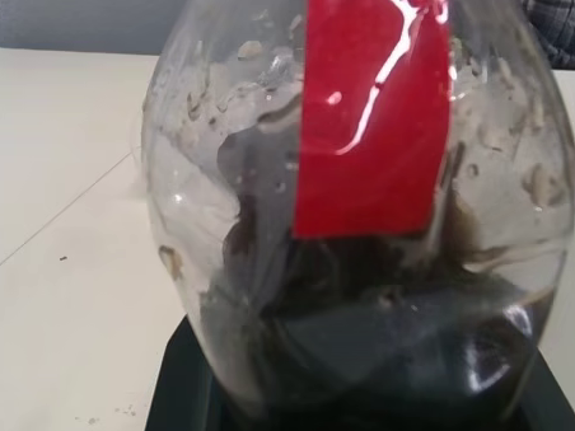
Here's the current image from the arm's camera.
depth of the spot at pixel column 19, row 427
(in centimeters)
About 18.7 centimeters from the camera.

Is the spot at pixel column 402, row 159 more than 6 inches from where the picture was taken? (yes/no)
no

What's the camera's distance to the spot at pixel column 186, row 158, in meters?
Maybe 0.163 meters.

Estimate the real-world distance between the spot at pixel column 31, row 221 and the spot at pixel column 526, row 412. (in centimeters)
Just about 30.5 centimeters.

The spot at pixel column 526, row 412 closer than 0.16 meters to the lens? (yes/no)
yes

